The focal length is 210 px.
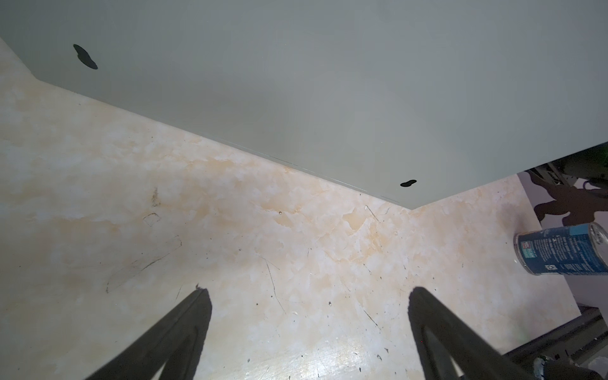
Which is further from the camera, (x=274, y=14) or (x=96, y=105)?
(x=96, y=105)

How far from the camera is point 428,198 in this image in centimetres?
32.9

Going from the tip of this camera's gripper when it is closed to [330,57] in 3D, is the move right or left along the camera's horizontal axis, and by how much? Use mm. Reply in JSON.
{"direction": "right", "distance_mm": 18}

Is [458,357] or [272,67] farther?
[272,67]

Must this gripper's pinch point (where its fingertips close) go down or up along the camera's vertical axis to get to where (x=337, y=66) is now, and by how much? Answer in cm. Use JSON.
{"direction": "up", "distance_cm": 13.4}

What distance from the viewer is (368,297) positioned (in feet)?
0.957

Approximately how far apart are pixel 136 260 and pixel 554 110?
15.47 inches

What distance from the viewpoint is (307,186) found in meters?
0.315

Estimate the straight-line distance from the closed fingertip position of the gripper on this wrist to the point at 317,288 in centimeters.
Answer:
19.2

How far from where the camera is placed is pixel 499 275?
1.339ft

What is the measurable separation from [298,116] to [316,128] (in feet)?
0.077

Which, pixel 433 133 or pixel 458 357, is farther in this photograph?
pixel 433 133

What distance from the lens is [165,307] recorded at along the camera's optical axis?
0.682 feet

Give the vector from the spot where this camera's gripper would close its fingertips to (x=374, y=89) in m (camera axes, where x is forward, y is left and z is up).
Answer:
(0.084, -0.057, 0.123)

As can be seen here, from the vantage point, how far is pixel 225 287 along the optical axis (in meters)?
0.233

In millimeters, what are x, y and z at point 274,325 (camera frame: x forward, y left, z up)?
(238, 37, -151)

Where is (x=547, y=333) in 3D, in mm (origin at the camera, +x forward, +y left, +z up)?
(402, -455, -270)

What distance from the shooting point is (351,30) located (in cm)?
14.2

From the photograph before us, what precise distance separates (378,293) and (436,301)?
246mm

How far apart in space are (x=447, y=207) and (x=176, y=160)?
46.9 centimetres

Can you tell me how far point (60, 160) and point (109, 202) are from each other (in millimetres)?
62

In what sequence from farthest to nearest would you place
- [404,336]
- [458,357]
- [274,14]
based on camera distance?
1. [404,336]
2. [274,14]
3. [458,357]

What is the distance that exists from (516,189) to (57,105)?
877 millimetres

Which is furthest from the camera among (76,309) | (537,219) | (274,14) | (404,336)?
(537,219)

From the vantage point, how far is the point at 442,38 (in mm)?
138

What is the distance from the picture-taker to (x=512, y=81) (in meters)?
0.155

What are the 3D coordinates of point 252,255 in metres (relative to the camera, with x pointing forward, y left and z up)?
(0.254, 0.065, -0.083)
